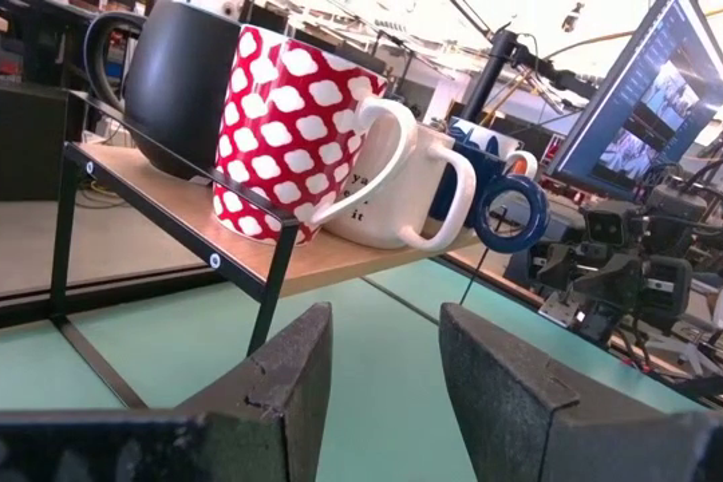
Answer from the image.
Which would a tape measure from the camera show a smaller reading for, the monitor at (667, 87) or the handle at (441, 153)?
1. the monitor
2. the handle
2.
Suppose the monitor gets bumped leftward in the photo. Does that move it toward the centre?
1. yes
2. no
1.
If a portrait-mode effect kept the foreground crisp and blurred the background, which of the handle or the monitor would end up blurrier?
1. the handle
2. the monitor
2.
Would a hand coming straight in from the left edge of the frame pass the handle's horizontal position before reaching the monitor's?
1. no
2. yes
2.
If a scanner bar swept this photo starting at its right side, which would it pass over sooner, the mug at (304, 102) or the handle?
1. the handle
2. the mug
1.
